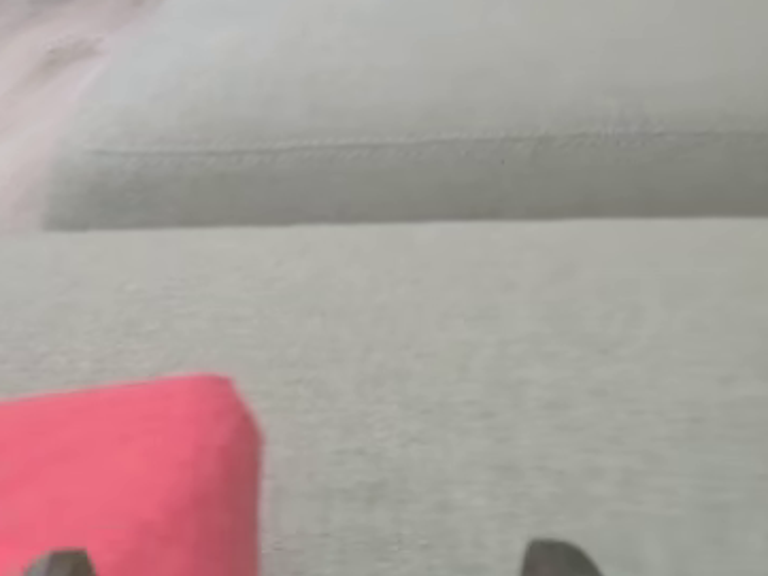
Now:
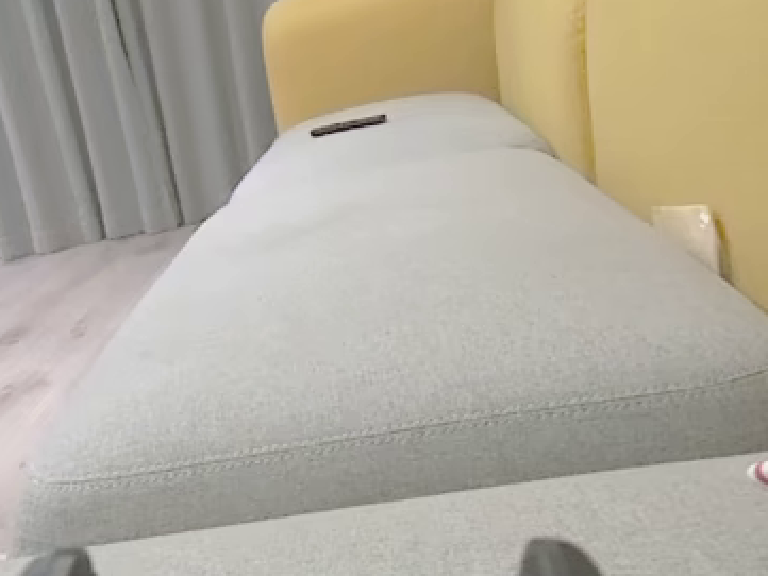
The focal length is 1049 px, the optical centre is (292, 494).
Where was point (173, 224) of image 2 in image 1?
out of view
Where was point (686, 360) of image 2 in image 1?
out of view
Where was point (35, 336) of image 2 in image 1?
out of view
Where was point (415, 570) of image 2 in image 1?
[563, 312]
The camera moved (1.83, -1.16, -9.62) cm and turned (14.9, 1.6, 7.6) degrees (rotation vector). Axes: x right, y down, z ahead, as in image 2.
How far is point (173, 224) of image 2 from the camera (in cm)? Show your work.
Match in image 1: out of view, so can't triangulate
Depth ≈ 387.7 cm
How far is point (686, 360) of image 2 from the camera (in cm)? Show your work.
Match in image 1: out of view, so can't triangulate
Depth ≈ 66.9 cm
